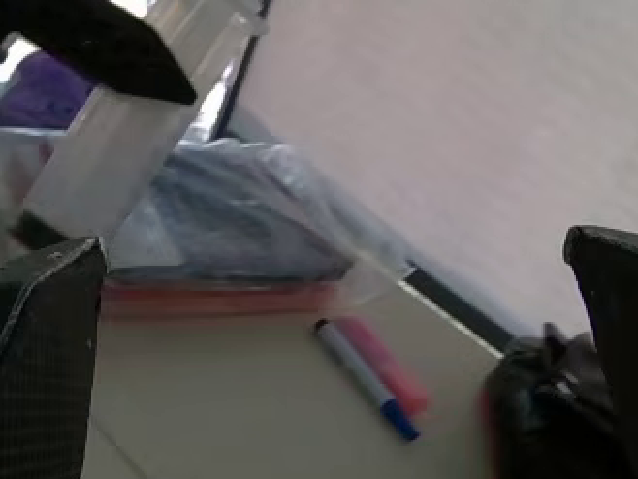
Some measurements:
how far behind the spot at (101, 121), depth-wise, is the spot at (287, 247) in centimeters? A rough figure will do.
The gap is 27 centimeters.
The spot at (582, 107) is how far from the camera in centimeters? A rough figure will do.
Depth: 81 centimeters.
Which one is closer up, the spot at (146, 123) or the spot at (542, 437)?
The spot at (146, 123) sits closer.
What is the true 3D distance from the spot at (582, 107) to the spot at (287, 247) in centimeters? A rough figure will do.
I get 39 centimeters.
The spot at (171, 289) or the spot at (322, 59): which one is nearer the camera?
The spot at (171, 289) is closest.
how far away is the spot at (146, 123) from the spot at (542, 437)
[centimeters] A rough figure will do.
approx 35 centimeters
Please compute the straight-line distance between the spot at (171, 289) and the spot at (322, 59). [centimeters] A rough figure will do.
Approximately 54 centimeters.
